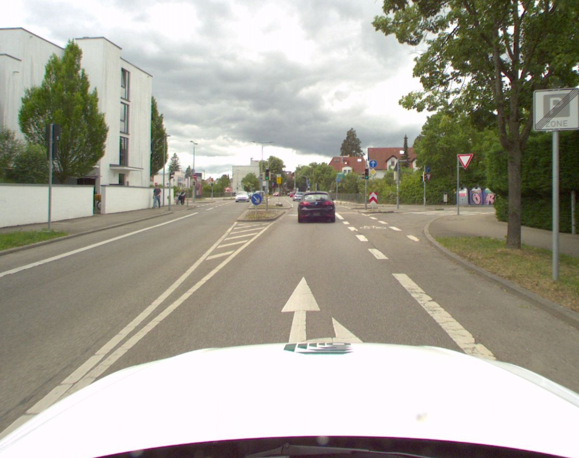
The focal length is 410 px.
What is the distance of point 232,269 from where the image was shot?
7.89 meters

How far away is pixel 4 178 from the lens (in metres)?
22.0

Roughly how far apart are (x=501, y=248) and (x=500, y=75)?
3470 millimetres

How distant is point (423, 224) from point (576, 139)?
693 centimetres

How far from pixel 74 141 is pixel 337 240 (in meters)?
18.6

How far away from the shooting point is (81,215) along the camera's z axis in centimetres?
2164

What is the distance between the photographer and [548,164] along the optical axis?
38.4ft

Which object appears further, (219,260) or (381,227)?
(381,227)

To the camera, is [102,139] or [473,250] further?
[102,139]

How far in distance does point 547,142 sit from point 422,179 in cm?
2638

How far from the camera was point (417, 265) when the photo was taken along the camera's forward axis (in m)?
8.02

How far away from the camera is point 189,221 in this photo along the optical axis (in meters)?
21.4

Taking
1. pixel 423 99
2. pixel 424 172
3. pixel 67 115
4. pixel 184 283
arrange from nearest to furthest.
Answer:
pixel 184 283, pixel 423 99, pixel 67 115, pixel 424 172

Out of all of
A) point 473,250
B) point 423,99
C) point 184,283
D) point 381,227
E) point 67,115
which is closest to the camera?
point 184,283

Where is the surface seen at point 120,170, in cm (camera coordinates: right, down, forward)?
(-1407, -489, 3474)

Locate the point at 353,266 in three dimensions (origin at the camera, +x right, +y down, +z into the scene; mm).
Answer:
(1260, 696, 8100)

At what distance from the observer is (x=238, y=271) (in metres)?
7.74

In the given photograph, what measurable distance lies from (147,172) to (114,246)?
29161 millimetres

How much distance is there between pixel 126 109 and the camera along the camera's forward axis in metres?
35.7

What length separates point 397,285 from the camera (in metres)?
6.45

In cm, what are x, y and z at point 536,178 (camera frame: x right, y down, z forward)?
(775, -157, 1233)

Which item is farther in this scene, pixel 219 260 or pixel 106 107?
pixel 106 107

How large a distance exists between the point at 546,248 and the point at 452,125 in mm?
4091
